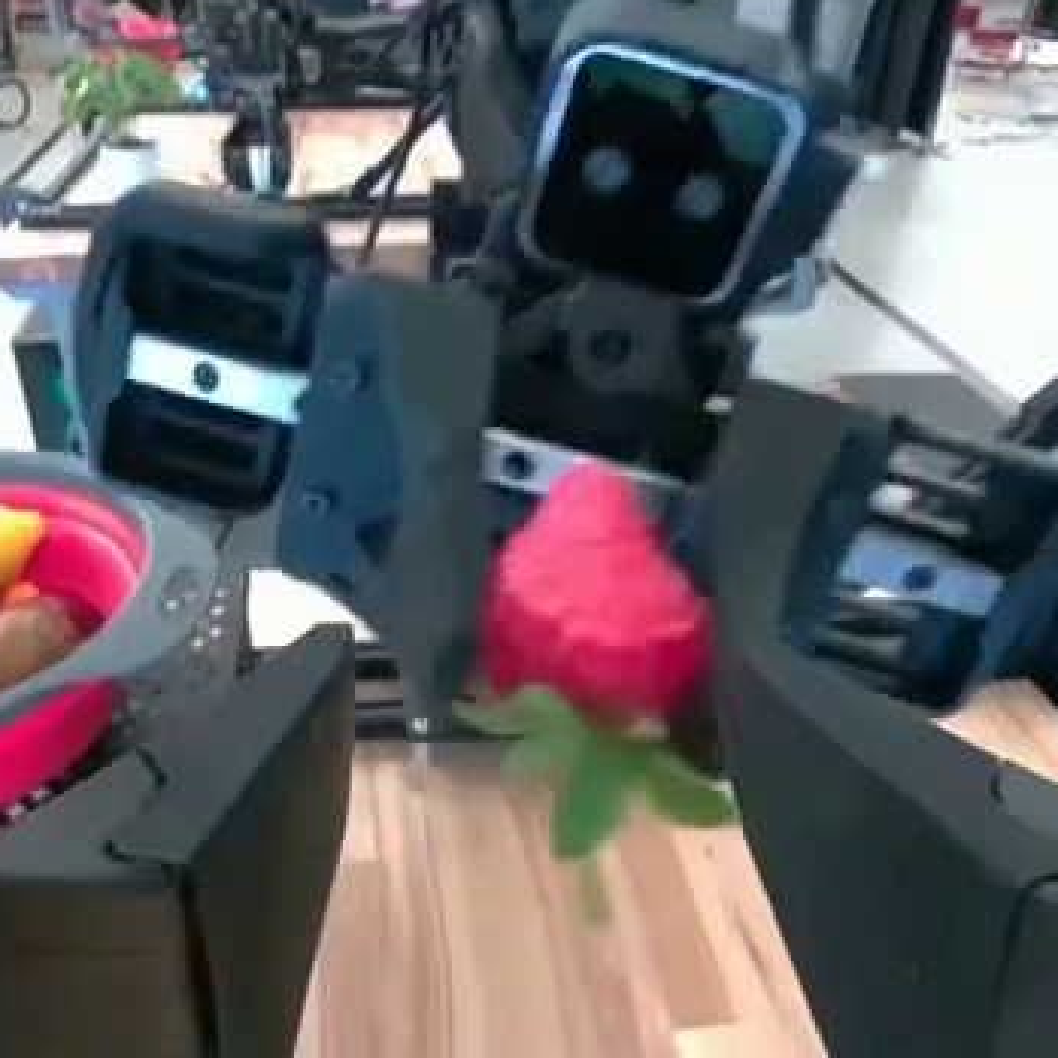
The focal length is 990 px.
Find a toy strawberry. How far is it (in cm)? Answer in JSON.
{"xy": [595, 647], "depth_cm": 12.1}
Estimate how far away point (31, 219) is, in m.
1.618
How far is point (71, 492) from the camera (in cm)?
46.5
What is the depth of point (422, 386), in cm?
15.8
